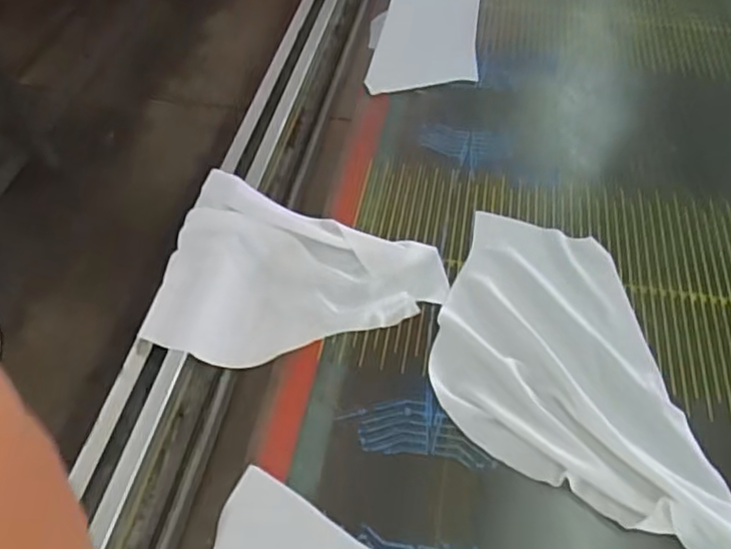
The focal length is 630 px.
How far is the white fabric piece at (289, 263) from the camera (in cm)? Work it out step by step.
Edges: (187, 212), (442, 304)
Real span ~ 26.2 cm
Span in pixels = sqrt((442 - 187)**2 + (304 - 212)**2) = 271 px
Distance = focal length * real span / span in pixels = 630 * 26.2 / 271 = 60.9 cm
